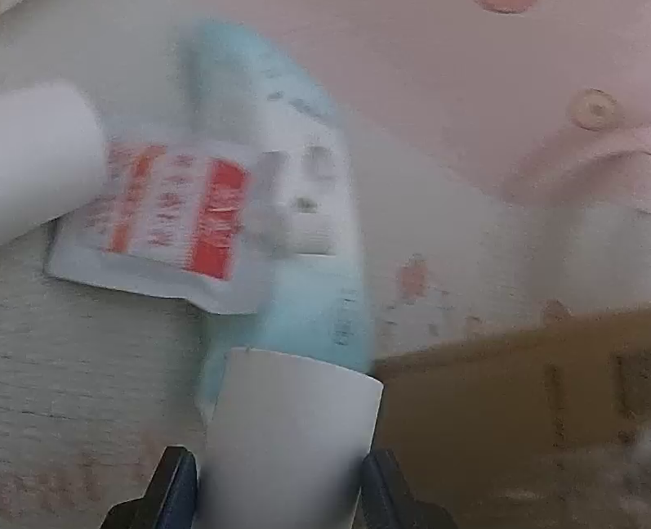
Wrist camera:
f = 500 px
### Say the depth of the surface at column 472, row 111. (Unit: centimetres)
~46.7 cm.

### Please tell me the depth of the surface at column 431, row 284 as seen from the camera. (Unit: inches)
~16.6 in.

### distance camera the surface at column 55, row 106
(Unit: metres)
~0.126 m.

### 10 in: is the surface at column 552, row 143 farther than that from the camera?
Yes.

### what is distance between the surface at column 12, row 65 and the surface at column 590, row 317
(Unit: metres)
~0.265 m.

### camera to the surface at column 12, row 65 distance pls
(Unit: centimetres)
~15.4 cm.

